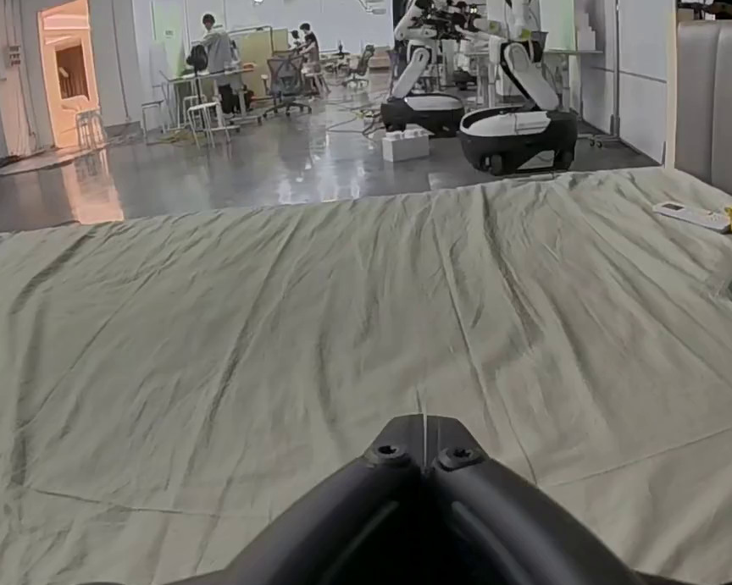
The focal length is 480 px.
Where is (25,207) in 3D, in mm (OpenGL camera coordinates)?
(-3184, 640, -3746)

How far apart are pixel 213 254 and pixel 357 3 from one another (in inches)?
265.56

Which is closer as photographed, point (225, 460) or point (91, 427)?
point (225, 460)

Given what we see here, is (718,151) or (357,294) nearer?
(357,294)

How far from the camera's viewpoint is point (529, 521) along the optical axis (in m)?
0.072

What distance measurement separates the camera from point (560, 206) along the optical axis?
828mm

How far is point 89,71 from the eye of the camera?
20.025 feet

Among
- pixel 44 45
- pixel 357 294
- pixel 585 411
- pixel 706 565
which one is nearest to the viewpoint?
pixel 706 565

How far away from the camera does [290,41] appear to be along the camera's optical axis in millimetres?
6245

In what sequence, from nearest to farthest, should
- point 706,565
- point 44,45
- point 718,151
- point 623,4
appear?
point 706,565
point 718,151
point 623,4
point 44,45

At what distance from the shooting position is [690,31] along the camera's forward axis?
0.746 m

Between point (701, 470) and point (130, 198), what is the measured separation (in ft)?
12.926

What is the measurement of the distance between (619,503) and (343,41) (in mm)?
7121

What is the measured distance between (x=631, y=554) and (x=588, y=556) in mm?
280

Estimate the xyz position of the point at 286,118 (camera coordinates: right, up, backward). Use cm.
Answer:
(-106.2, 220.7, -587.3)

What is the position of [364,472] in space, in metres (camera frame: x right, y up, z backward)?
(-0.001, -0.035, -0.090)

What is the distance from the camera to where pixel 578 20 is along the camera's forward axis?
2.992m

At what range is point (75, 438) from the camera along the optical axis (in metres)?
0.415

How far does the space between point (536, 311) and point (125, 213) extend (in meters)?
3.319

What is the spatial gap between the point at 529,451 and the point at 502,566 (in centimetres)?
32.3

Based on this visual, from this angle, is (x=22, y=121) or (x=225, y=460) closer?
(x=225, y=460)

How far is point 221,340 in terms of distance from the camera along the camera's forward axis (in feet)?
1.849

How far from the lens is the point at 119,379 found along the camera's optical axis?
1.640 ft
